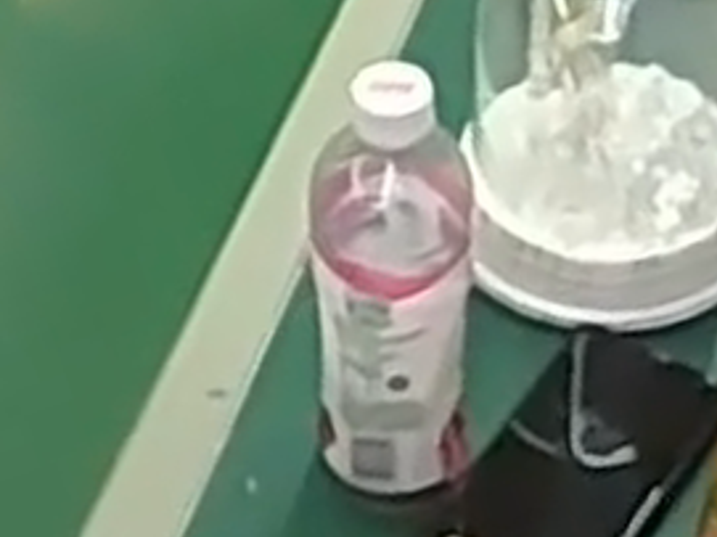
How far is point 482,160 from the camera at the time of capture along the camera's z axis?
99.5 centimetres

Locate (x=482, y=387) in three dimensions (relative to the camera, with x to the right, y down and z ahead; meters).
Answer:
(0.059, 0.057, 0.986)

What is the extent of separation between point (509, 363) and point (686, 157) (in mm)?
133

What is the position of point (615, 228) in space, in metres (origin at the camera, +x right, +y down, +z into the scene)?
(0.119, -0.019, 0.963)

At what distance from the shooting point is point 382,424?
2.860ft

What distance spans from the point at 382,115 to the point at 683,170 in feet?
0.899

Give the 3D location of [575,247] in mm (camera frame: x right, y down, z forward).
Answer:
(101, -10, 968)

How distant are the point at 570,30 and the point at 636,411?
25.3 cm

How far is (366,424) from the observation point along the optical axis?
87.6 cm

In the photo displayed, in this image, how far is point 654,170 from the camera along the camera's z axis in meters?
0.987

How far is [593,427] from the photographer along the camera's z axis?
1.108 metres

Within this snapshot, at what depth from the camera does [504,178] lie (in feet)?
3.245

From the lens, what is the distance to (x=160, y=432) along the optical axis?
0.933 m

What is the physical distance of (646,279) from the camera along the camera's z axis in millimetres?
961

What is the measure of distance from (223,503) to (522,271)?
0.596 feet

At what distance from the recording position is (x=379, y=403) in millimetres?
856

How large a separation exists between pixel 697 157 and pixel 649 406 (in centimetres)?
16.9
